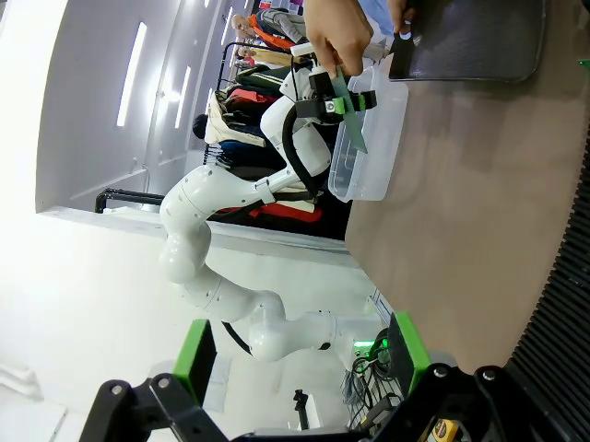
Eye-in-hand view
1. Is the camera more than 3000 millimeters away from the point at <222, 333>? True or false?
False.
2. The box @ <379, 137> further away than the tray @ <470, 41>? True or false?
True.
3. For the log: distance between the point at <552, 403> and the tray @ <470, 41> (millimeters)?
541 millimeters.
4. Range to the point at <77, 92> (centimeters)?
193.1 centimeters.
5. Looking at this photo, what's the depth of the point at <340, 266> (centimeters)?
203.8 centimeters.
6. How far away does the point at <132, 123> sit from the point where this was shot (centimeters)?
326.9 centimeters.
